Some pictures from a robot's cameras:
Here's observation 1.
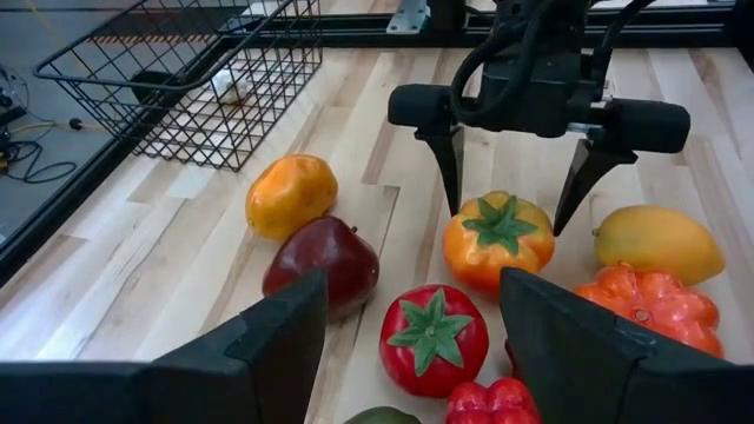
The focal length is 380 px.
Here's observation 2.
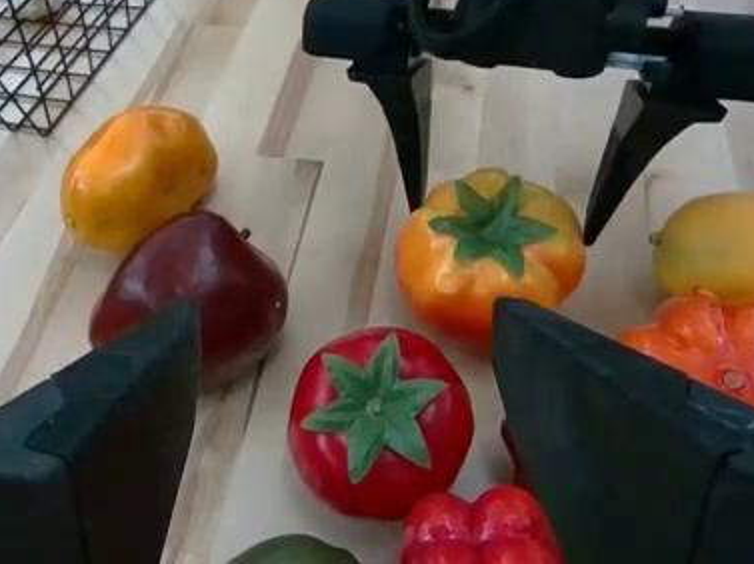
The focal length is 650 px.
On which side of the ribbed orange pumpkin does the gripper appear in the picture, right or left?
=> left
